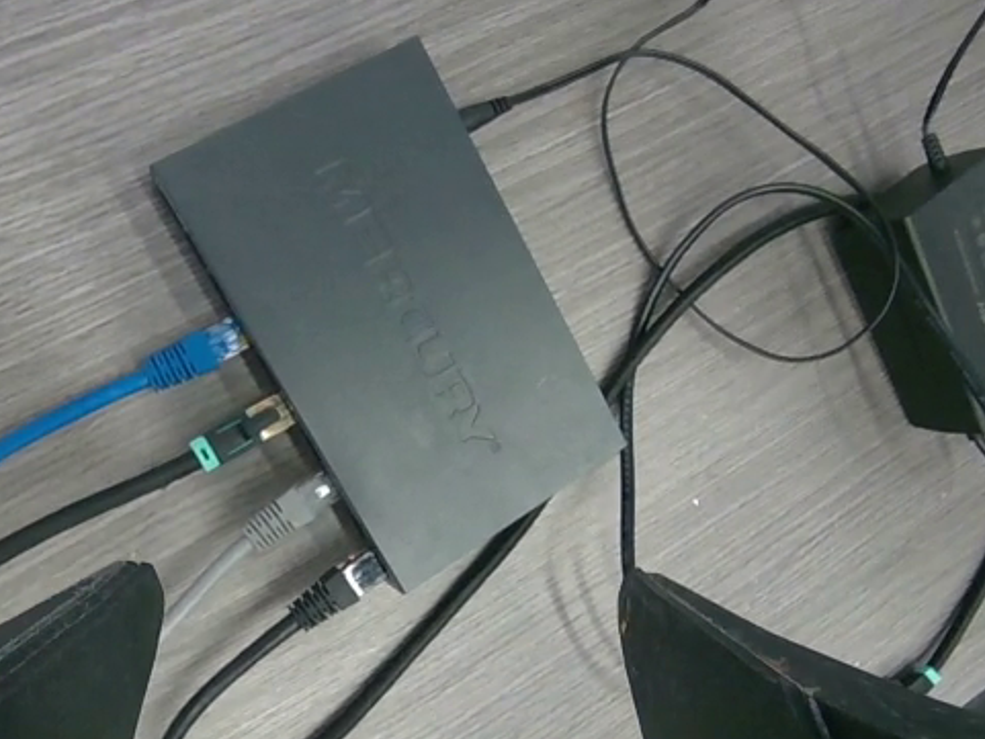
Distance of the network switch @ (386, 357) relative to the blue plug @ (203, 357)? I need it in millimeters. My estimate is 59 mm.
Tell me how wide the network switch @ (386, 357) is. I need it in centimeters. 9.9 cm, roughly.
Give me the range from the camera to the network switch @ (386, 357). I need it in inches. Its depth is about 10.5 in.
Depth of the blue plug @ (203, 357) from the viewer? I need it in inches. 10.2 in, roughly.
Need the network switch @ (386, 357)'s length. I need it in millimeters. About 157 mm.
